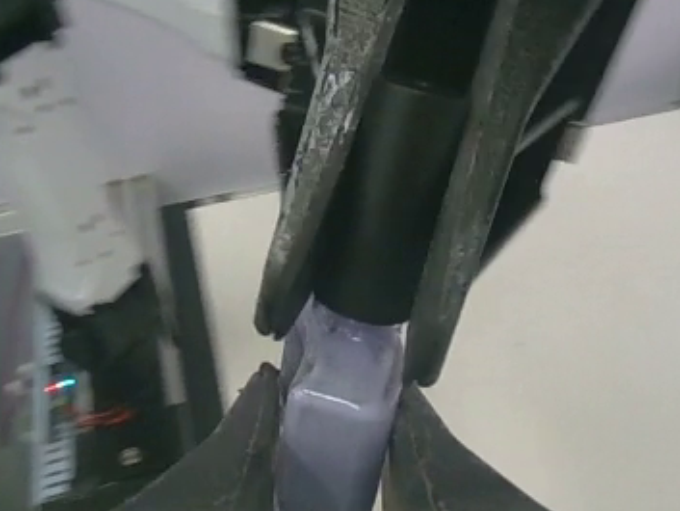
Of the spot at pixel <457, 405> and the spot at pixel <361, 195>, the more distant from the viewpoint is the spot at pixel <457, 405>.
In this image, the depth of the spot at pixel <397, 24> is roughly eleven centimetres.
The camera sees the spot at pixel <118, 81> at a depth of eighty-two centimetres.
In camera coordinates, the spot at pixel <110, 110> has a depth of eighty-four centimetres.
